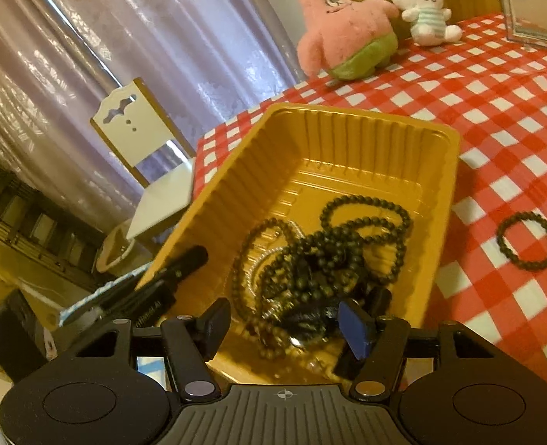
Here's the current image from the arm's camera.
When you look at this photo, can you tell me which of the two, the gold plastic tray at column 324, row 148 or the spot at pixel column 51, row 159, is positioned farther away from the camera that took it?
the spot at pixel column 51, row 159
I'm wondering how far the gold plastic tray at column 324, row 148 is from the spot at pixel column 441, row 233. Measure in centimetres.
about 18.1 centimetres
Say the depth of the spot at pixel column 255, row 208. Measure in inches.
about 12.2 inches
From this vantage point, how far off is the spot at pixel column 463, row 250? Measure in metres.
about 0.216 metres
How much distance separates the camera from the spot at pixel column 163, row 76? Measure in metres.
about 1.223 metres
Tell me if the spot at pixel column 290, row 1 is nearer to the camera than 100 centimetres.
yes
